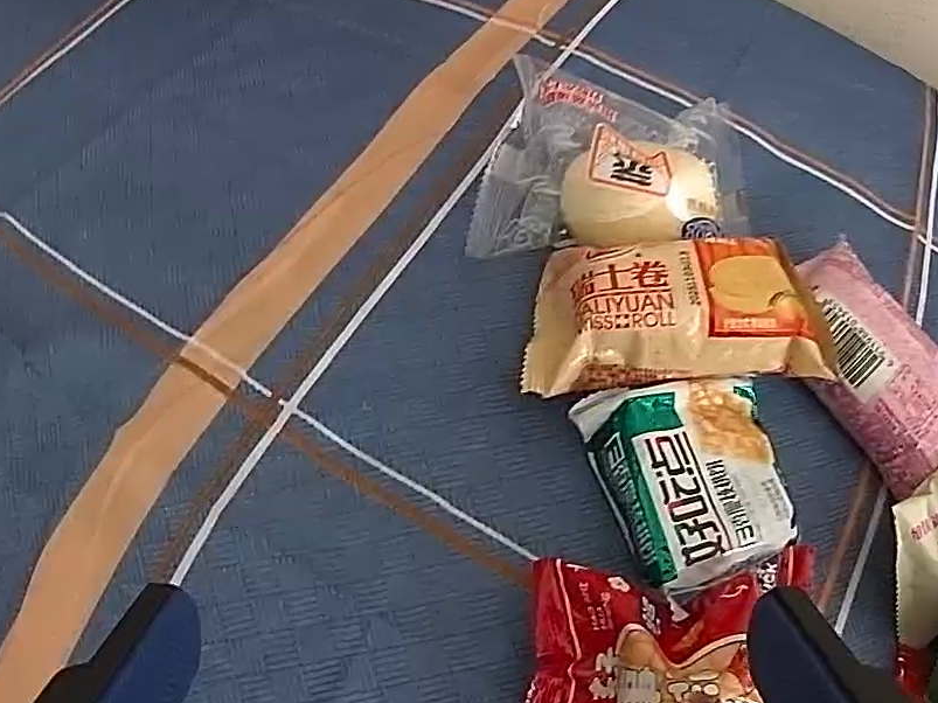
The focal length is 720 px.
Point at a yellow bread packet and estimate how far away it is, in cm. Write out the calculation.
Position in the image: (657, 312)
Edge pixels: (669, 241), (678, 379)
Size in pixels = sqrt((678 - 669)^2 + (379 - 241)^2) = 138 px
True size ≈ 4.4 cm
Distance = focal length * true size / size in pixels = 720 * 4.4 / 138 = 23.0 cm
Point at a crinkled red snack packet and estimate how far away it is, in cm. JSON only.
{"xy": [637, 665], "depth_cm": 16.8}
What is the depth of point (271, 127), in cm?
28.4
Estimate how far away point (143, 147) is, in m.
0.275
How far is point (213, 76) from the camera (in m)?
0.297
